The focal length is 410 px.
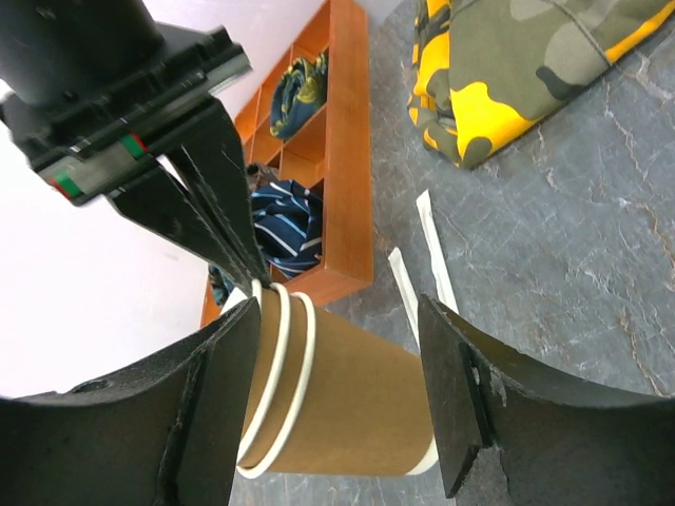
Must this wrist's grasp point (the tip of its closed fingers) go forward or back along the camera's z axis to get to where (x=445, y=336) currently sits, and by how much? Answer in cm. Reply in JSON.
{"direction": "back", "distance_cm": 3.7}

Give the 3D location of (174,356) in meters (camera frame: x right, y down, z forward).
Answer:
(-0.038, 0.023, 0.092)

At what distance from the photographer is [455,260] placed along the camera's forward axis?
0.28m

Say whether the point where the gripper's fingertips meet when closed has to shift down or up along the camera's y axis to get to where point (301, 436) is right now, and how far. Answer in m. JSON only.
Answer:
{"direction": "down", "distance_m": 0.057}

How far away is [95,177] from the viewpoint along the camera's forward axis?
13.3cm

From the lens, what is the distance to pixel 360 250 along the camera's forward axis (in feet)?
1.12

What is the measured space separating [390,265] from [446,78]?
0.463 ft

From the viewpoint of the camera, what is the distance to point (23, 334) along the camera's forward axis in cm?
45.4

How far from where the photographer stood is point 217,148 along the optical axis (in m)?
0.15

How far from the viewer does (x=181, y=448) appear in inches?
3.09

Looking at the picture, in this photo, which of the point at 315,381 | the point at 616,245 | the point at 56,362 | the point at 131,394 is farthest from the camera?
the point at 56,362

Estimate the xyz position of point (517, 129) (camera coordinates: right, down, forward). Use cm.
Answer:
(10.4, -7.5, 24.5)

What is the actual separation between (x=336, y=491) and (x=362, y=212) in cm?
21.9

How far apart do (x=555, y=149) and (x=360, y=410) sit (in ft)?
0.60

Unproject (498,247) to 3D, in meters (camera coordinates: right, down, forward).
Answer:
(0.094, -0.004, 0.251)

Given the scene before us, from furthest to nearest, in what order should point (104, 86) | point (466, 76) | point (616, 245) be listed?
point (466, 76) → point (616, 245) → point (104, 86)

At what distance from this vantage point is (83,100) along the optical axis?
13.6 cm

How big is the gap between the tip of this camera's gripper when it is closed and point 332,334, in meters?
0.04

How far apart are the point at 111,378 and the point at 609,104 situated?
0.842 ft

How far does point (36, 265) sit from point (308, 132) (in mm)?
359

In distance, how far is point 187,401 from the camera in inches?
3.20

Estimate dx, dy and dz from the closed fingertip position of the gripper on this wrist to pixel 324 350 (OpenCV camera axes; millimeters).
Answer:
(-7, 23, 30)

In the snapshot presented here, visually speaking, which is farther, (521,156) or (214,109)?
(521,156)

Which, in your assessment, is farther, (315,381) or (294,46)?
(294,46)

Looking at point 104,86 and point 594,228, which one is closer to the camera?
point 104,86

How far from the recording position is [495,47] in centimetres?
25.5

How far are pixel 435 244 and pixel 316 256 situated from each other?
0.294 ft
